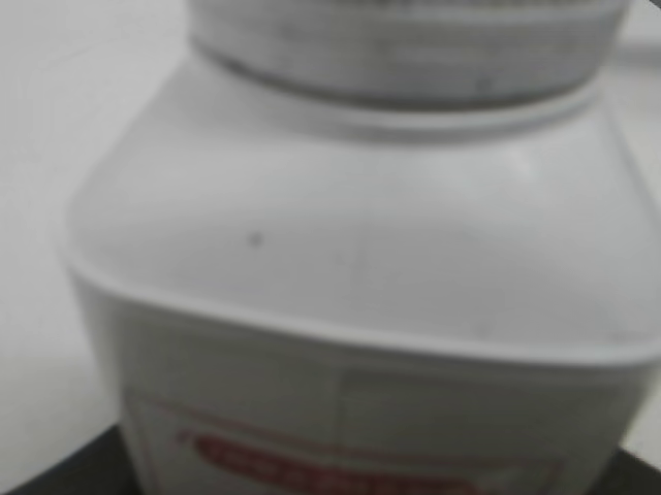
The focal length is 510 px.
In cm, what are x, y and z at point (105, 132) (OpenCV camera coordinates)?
(-10.4, -4.6, 23.3)

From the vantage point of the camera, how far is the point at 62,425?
13.6 centimetres

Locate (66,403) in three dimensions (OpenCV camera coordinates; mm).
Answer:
(-73, 47, 140)

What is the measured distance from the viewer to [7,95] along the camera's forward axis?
24.5cm

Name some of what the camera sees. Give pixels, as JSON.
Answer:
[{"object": "bottle", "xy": [363, 309]}, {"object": "cap", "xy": [402, 40]}]

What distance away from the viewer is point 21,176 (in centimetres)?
20.4

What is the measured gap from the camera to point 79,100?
0.248 metres

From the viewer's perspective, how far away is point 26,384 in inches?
5.62

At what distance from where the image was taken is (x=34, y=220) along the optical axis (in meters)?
0.188

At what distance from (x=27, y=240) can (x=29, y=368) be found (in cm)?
5.3

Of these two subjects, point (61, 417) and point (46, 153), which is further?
point (46, 153)

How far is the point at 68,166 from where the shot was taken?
21.3 centimetres

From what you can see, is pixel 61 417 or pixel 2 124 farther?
pixel 2 124

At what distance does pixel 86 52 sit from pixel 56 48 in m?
0.016

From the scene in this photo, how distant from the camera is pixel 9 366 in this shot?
0.146 m

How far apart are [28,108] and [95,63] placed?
52 mm

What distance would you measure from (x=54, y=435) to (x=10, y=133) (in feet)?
0.487
